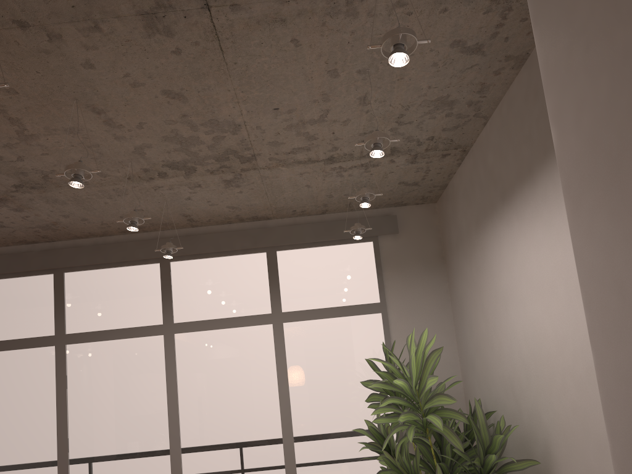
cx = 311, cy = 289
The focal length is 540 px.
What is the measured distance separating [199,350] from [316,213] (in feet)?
5.55

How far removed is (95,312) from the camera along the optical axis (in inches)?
202

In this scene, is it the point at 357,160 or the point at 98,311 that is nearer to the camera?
the point at 357,160

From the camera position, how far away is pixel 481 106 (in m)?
3.37

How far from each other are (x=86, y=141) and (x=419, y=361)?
2454 millimetres

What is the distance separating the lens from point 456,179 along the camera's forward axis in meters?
4.48

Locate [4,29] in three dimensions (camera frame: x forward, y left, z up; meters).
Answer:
(2.27, 1.28, 1.09)

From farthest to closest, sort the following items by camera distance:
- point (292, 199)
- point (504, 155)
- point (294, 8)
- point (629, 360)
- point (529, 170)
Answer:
point (292, 199) → point (504, 155) → point (529, 170) → point (294, 8) → point (629, 360)

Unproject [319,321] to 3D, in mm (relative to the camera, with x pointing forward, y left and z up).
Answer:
(5069, -68, -297)

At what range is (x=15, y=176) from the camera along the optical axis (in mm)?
3703

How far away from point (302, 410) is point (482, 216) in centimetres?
233

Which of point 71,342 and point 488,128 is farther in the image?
point 71,342

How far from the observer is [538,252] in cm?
300

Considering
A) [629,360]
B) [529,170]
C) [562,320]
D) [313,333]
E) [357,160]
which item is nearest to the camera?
[629,360]

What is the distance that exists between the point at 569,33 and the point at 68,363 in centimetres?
501

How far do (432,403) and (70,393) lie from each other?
344 cm

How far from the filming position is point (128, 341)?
200 inches

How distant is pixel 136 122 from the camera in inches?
124

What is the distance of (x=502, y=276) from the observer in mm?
3612

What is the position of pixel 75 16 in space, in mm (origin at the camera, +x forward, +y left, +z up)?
(2236, 970, 1123)

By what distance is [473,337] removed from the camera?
4.46m

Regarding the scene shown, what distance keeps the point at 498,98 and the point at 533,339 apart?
146cm

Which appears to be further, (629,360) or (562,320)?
(562,320)
